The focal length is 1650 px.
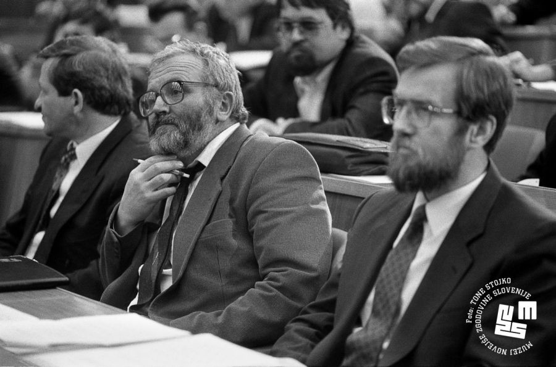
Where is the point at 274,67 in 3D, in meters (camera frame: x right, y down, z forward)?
(-0.02, -0.61, 8.62)

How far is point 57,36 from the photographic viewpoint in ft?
37.7

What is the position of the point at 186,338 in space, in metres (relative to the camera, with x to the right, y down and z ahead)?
(-0.18, 0.30, 3.21)

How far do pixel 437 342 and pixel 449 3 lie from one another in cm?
628

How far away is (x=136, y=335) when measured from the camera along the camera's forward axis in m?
3.24

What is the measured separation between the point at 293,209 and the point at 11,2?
45.9ft

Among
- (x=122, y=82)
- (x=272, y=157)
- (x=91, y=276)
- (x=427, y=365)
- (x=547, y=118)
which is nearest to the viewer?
(x=427, y=365)

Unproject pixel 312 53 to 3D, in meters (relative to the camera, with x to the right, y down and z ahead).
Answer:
(0.16, -0.62, 7.85)

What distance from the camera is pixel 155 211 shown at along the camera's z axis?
4.97 metres

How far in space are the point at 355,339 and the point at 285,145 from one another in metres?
1.24

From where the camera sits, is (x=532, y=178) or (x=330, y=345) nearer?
(x=330, y=345)

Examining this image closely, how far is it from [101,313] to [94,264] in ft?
5.63

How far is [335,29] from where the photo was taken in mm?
7887

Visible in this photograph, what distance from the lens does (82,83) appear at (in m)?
6.38

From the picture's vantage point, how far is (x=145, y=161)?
4.82m

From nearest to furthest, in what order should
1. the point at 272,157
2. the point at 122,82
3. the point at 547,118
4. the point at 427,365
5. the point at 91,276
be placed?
1. the point at 427,365
2. the point at 272,157
3. the point at 91,276
4. the point at 122,82
5. the point at 547,118

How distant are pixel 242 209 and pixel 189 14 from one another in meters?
8.43

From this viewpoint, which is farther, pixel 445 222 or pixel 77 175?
pixel 77 175

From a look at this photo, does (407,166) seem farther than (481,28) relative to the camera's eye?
No

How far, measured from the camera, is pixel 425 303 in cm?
314

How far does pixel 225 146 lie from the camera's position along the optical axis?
4703 mm

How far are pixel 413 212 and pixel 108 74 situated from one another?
3177 millimetres

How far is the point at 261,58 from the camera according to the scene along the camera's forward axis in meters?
10.9
